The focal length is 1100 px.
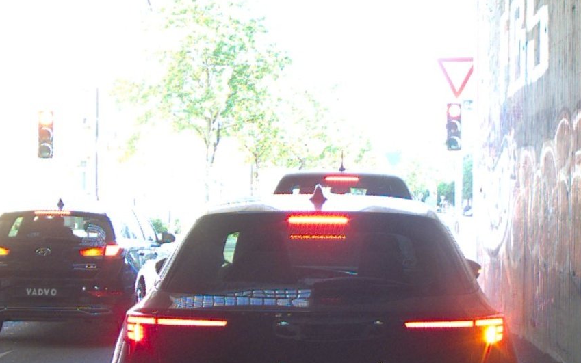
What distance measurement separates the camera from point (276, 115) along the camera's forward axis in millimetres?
59370

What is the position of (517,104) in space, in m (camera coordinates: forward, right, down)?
(12.54, 2.60, -0.84)

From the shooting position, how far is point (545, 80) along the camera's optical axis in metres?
10.9

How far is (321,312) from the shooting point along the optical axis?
4245 millimetres

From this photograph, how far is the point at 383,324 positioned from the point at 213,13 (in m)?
51.4

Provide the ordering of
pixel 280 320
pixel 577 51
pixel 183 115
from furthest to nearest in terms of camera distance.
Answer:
pixel 183 115 > pixel 577 51 > pixel 280 320

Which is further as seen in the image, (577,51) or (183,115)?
(183,115)

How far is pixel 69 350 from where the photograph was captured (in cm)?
1132

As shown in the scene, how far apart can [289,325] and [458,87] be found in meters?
15.8

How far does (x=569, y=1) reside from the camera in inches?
388

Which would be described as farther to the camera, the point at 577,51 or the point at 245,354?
the point at 577,51

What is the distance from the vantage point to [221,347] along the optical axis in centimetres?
440

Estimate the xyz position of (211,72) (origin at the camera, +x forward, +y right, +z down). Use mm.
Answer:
(57240, -4006, -5318)

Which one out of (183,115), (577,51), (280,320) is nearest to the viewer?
(280,320)

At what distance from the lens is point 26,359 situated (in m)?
10.9

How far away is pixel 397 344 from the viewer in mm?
4208

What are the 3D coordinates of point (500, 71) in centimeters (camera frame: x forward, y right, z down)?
(1365, 262, -131)

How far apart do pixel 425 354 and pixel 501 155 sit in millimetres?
9630

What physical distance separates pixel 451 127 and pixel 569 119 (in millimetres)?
9489

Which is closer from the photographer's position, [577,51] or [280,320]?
[280,320]

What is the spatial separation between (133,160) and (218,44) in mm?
11981

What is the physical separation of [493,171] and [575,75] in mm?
4707

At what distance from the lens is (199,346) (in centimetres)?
435
